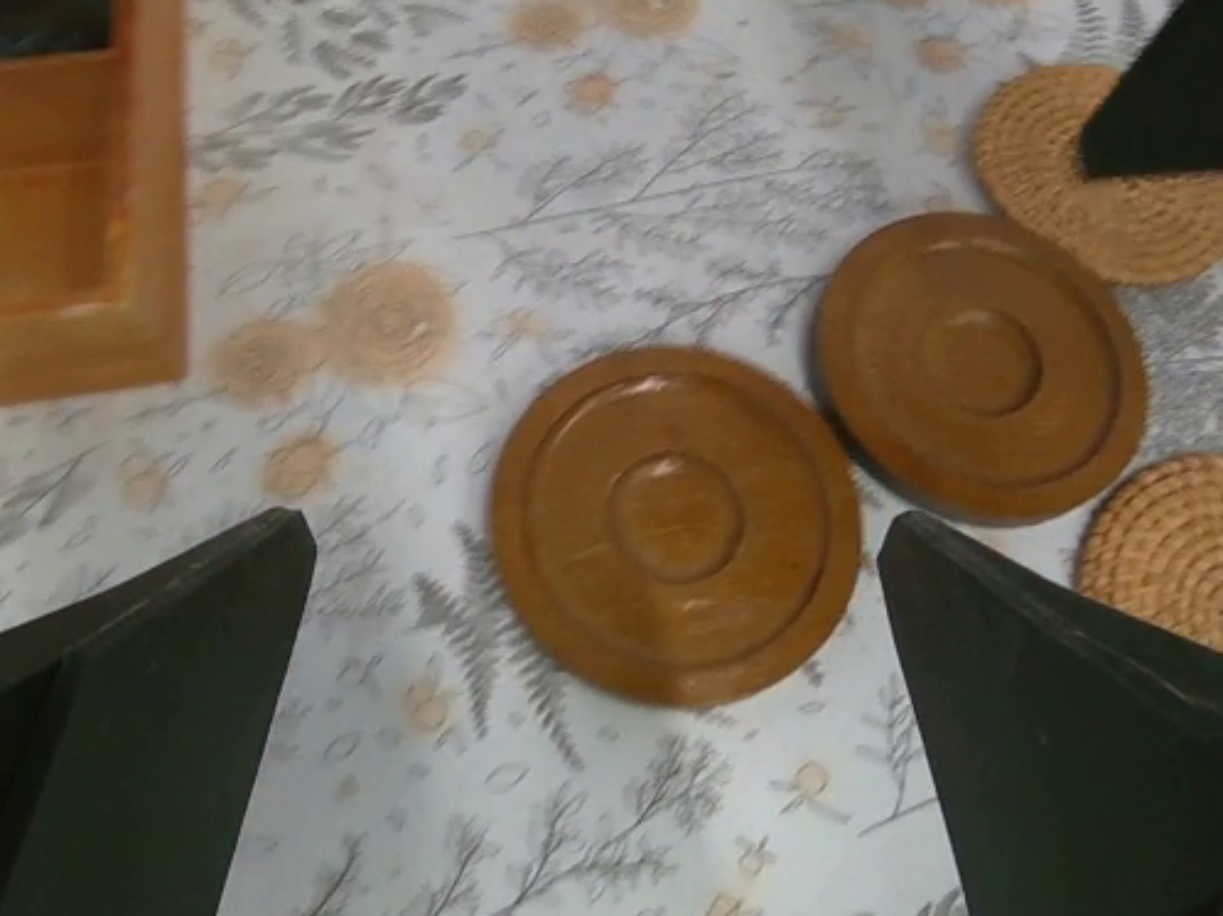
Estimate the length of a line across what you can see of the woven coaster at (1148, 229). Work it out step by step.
True span ~ 9.8 cm
Endpoints: (1001, 89), (1202, 270)
Span in pixels = sqrt((1202 - 1001)**2 + (270 - 89)**2) = 270 px
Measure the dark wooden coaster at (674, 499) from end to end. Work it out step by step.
True span ~ 10.7 cm
Endpoints: (492, 527), (860, 527)
Span in pixels = 860 - 492 = 368 px
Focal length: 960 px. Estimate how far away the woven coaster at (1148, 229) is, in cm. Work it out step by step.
Distance = focal length * true span / span in pixels = 960 * 9.8 / 270 = 34.8 cm
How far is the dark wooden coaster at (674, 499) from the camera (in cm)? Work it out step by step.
Distance = focal length * true span / span in pixels = 960 * 10.7 / 368 = 27.9 cm
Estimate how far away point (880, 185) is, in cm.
34.4
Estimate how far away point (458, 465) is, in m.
0.291
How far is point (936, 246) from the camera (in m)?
0.322
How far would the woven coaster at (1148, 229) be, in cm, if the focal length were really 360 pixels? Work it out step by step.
Distance = focal length * true span / span in pixels = 360 * 9.8 / 270 = 13.1 cm
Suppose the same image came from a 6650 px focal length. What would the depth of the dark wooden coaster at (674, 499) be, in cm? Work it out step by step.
Distance = focal length * true span / span in pixels = 6650 * 10.7 / 368 = 193.4 cm
